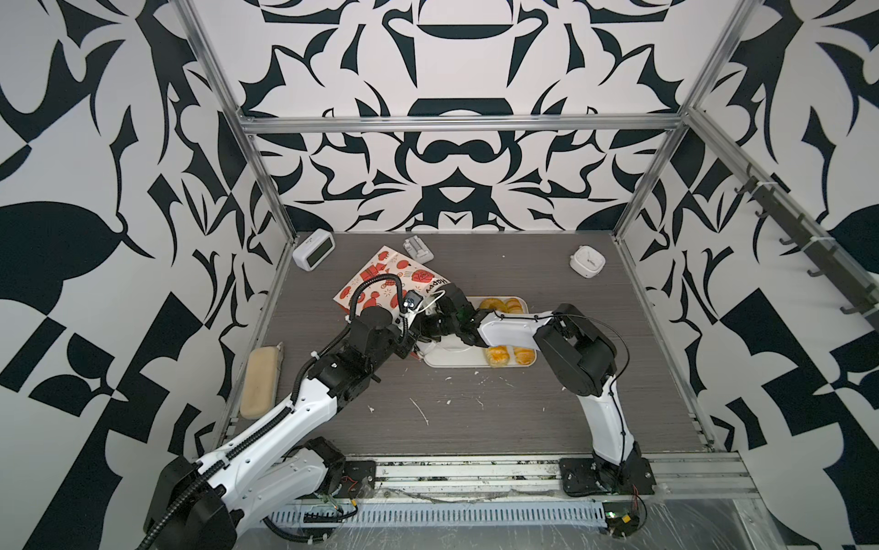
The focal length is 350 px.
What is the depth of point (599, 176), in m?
1.105
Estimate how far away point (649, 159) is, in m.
1.058
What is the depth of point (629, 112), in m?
0.948
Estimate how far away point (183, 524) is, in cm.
38.7
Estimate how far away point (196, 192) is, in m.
0.809
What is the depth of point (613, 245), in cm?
122.4
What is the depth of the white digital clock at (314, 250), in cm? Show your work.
Physical span: about 14.3 cm
Edge pixels: (298, 266), (330, 234)
Span in the image = sqrt((330 - 298)^2 + (266 - 234)^2) = 45 px
Distance from the camera = focal length * physical span / span in the image = 350 * 14.3 / 45 = 111.2 cm
